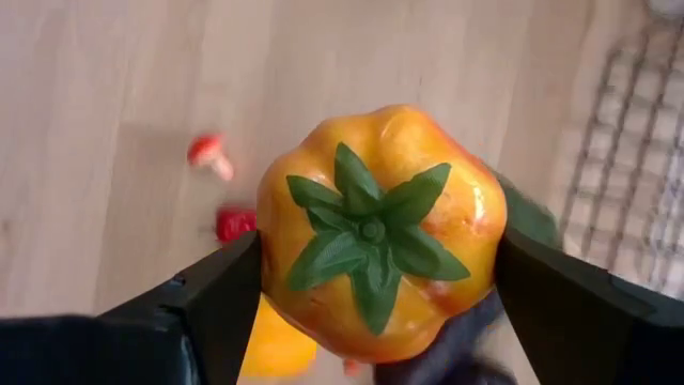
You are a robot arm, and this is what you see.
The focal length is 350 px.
(1) Okay, the spot at pixel <484, 63> versus the green leafy cap at <379, 230>: which one's closer to the camera?
Solution: The green leafy cap at <379, 230>.
(2) Could you estimate how far the spot at pixel <204, 303> is from the camera?
Solution: 69mm.
(3) Depth of the spot at pixel <274, 306> from the viewer?
Solution: 98mm.
(4) Looking from the camera, how much further away is the spot at pixel <136, 278> than the spot at pixel <341, 239>?
Solution: 161mm.
